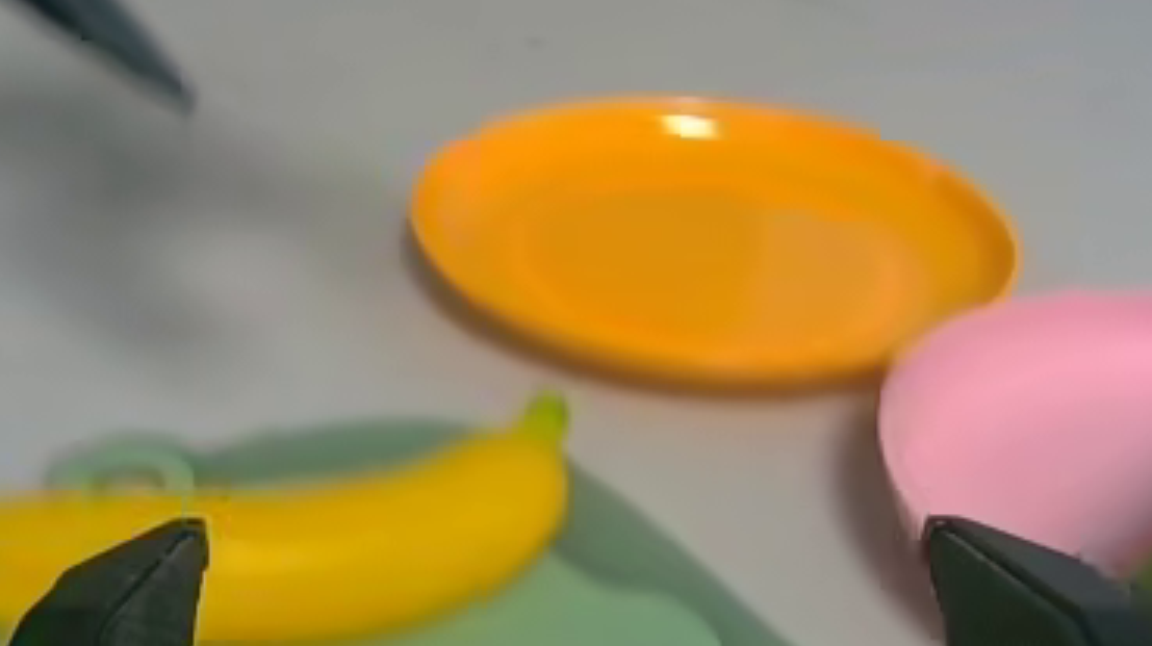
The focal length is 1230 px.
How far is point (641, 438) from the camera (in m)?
0.333
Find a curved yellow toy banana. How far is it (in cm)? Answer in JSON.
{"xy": [338, 560], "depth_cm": 26.1}
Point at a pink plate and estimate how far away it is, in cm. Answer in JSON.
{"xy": [1047, 413], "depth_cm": 33.8}
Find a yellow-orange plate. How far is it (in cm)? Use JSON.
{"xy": [707, 241], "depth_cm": 42.1}
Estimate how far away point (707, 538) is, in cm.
30.1
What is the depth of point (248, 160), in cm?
47.1
